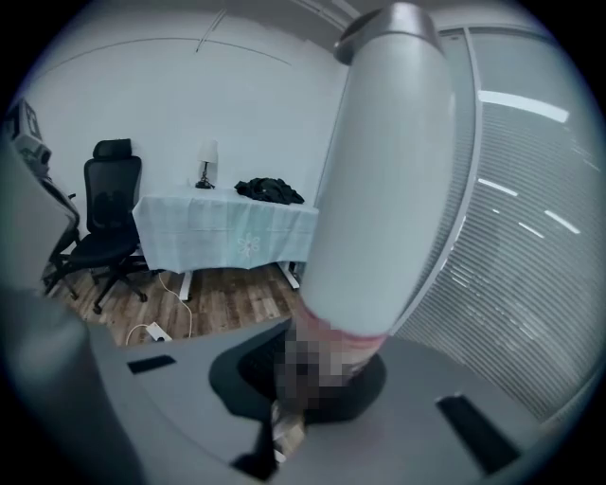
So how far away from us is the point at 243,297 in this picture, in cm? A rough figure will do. 106 cm
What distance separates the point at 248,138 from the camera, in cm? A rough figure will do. 101 cm
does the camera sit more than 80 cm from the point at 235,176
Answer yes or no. Yes
